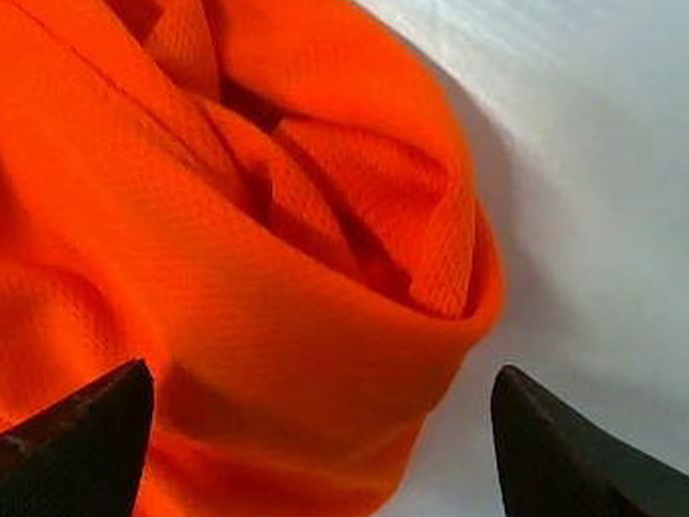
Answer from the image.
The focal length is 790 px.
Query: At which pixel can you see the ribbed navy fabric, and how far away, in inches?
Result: Not visible
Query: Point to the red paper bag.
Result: Red paper bag not visible
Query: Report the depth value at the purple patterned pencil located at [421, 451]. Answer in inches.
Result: Purple patterned pencil not found
Query: At which pixel can you see the fabric, and how far away, in inches?
Result: [353, 289], 5.5 in
